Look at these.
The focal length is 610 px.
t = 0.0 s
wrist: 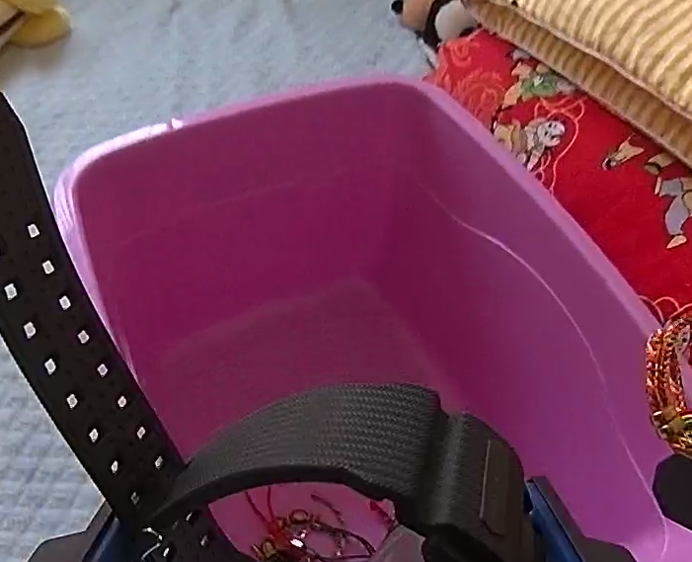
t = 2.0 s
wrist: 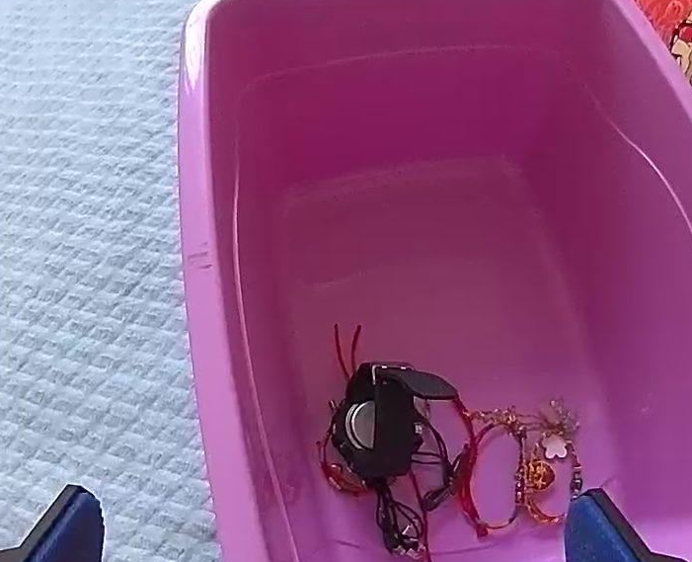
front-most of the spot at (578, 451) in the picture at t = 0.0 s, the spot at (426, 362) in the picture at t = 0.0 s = spot at (578, 451) in the picture at t = 0.0 s
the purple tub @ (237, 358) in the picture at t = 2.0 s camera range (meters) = 0.227
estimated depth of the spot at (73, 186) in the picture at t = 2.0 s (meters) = 0.458
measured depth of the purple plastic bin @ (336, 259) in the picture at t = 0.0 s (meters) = 0.482
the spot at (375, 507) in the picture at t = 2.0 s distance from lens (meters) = 0.363
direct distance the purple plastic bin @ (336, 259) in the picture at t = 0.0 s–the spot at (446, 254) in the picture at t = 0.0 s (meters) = 0.100
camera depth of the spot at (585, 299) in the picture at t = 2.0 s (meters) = 0.402
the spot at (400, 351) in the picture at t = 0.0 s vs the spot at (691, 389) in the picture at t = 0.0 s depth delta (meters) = 0.210
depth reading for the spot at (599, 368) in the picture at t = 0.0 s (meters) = 0.319
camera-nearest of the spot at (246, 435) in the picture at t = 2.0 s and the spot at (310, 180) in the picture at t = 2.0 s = spot at (246, 435) in the picture at t = 2.0 s
